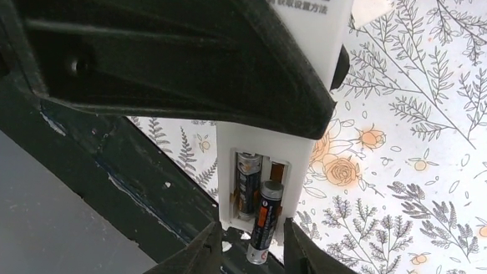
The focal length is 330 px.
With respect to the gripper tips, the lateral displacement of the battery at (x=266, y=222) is 0.6cm to the right.
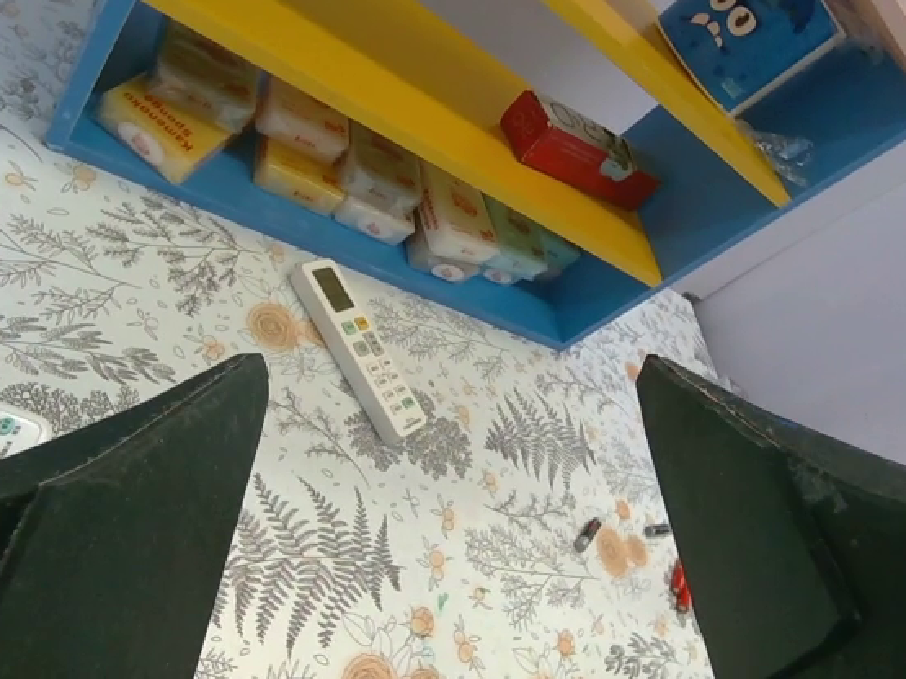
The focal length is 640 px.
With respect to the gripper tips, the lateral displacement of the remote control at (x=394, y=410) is 4.6cm to the left.
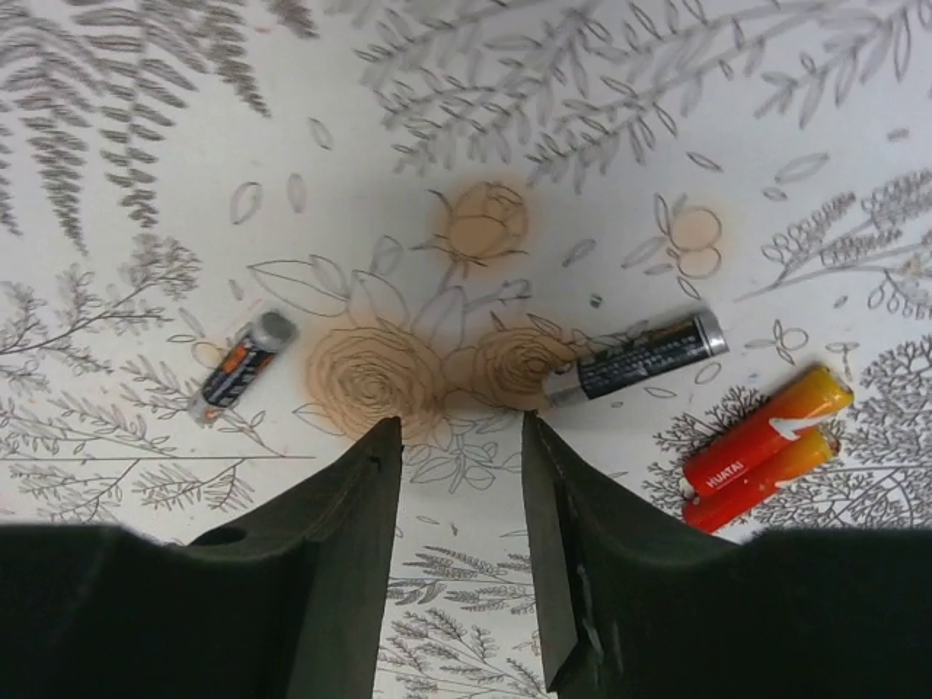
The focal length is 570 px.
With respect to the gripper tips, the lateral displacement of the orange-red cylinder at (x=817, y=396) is 8.0cm to the right.
